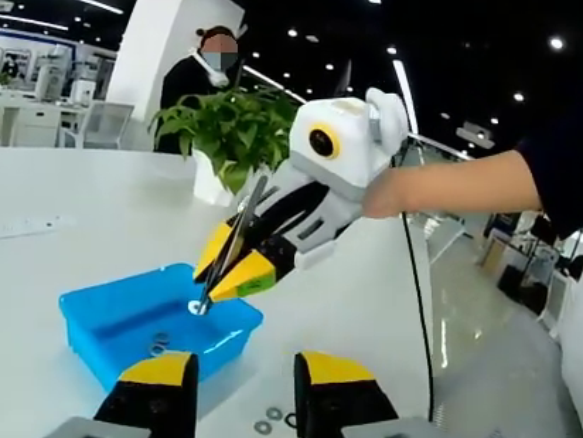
The range offset of point (51, 65) beyond point (262, 386) is 1.834 meters.
The range offset of point (197, 183) beyond point (360, 343) is 0.389 meters.
The range offset of point (82, 26) beyond point (133, 65) is 0.992 meters.
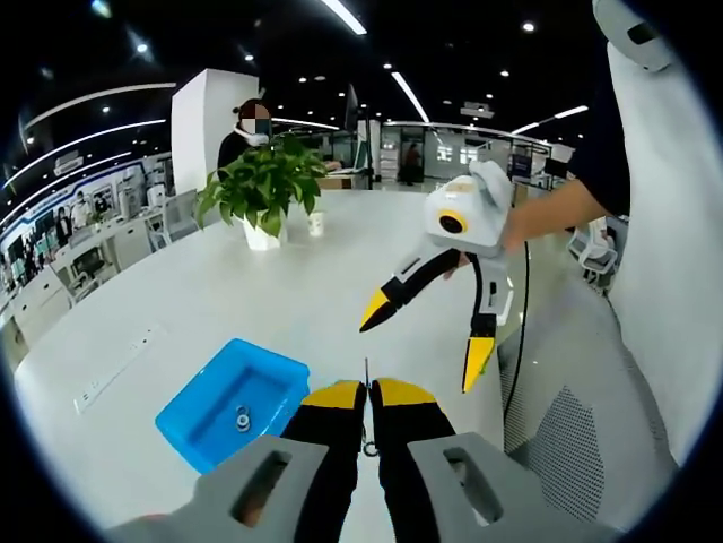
The range offset of point (404, 129) beyond point (365, 447) is 4.708 meters.
The range offset of point (211, 282) beyond point (185, 372) is 0.245 meters.
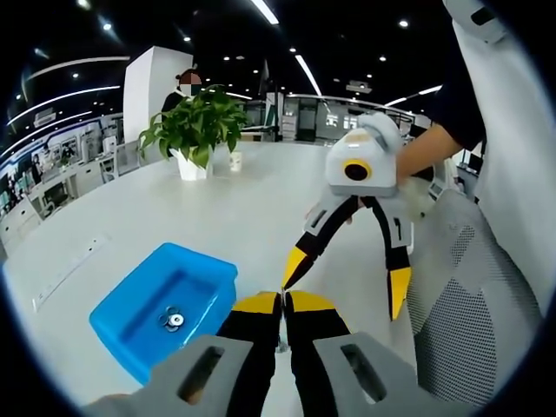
The range offset of point (294, 129) beyond point (190, 177) is 4.605 meters.
The range offset of point (354, 102) beyond point (347, 156) is 4.362 meters.
